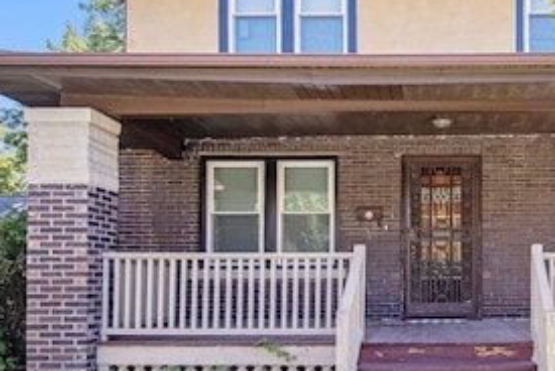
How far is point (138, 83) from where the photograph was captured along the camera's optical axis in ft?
25.1

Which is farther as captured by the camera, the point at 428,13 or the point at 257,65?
the point at 428,13

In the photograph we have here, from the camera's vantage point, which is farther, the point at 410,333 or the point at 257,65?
the point at 410,333

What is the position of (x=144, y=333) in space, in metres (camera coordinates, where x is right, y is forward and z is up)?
(-1.38, 8.16, -1.59)

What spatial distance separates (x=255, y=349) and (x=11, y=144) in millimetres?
26135

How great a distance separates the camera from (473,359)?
23.8ft

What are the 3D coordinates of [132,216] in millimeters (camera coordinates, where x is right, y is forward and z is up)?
(-2028, 10974, -448)

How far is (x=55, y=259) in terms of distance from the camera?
309 inches

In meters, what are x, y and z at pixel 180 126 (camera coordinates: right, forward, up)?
(-1.24, 10.04, 0.80)

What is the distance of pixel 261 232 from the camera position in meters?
10.8

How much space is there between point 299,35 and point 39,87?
11.7ft

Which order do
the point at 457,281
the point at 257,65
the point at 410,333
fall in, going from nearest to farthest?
the point at 257,65
the point at 410,333
the point at 457,281

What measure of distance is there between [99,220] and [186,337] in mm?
1577

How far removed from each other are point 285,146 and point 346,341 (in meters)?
4.49

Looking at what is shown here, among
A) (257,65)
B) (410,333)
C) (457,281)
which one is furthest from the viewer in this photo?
(457,281)

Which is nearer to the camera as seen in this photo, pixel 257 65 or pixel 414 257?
pixel 257 65

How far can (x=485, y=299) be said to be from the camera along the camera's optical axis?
388 inches

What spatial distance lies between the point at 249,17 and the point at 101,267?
4.00 metres

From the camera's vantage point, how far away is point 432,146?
10206 mm

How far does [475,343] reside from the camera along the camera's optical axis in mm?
7612

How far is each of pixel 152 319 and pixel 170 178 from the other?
2624 mm

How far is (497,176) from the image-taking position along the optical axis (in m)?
9.98

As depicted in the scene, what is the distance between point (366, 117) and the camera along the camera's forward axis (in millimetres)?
8897
